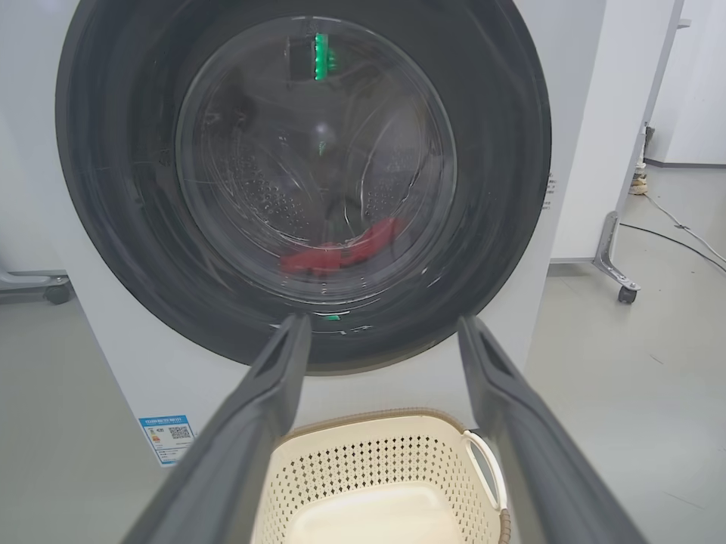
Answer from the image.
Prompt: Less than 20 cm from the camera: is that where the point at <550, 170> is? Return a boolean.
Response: False

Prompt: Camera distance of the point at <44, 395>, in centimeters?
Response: 71.9 cm.

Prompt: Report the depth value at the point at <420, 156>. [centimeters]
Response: 41.1 cm.

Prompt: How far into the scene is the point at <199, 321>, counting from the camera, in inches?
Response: 16.6 in.

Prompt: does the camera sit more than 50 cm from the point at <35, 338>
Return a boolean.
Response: True

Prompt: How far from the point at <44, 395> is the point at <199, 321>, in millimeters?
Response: 543 mm.

